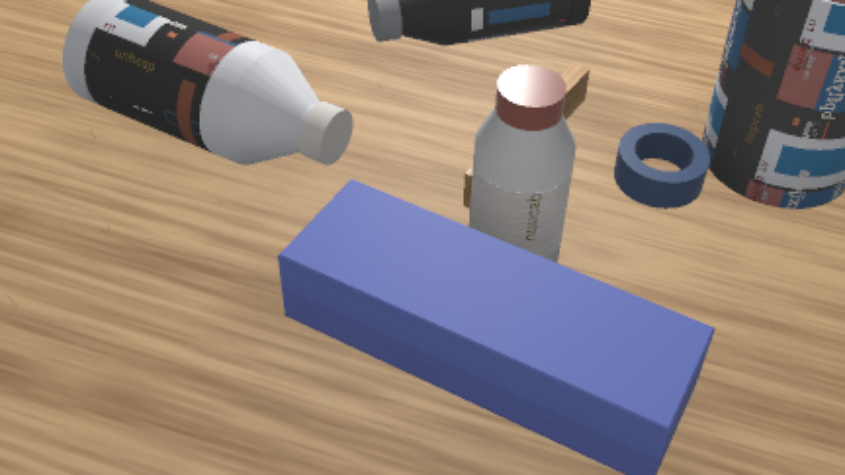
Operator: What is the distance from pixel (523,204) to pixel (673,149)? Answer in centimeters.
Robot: 14.1
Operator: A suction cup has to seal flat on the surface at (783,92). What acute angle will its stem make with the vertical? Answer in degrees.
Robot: 89
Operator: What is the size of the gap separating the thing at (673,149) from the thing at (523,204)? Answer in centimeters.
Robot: 5.4
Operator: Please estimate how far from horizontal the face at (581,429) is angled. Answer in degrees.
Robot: 90
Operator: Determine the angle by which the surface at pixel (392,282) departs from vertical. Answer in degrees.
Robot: 90
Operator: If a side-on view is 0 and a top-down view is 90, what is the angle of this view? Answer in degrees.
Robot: 46
